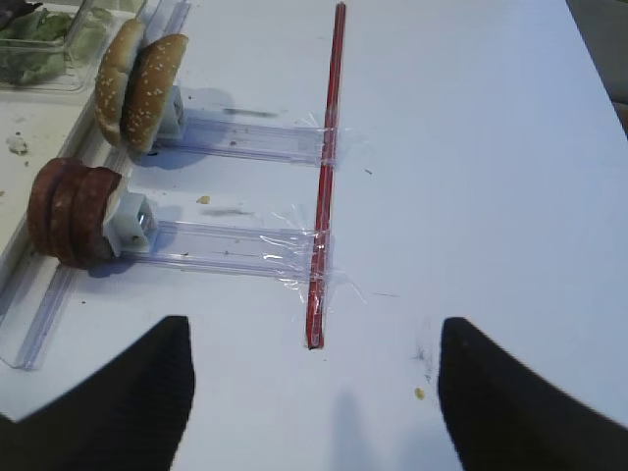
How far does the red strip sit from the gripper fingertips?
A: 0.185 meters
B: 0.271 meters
B

